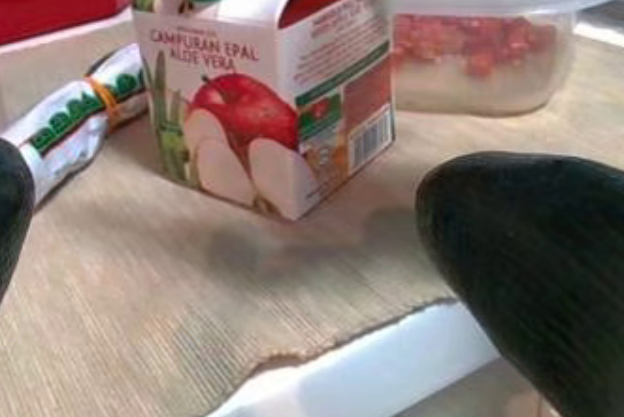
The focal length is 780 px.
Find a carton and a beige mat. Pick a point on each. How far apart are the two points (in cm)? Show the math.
Carton: pixel (266, 76), depth ≈ 24.5 cm
Beige mat: pixel (161, 272), depth ≈ 24.7 cm
Offset in the image plane ≈ 7.1 cm
Depth offset = 24.7 - 24.5 = 0.2 cm
Straight-line distance = √(offset in the image plane² + depth offset²) = √(7.1² + 0.2²) = 7.1 cm
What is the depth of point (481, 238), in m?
0.092
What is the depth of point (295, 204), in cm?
26.0
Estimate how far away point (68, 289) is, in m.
0.246
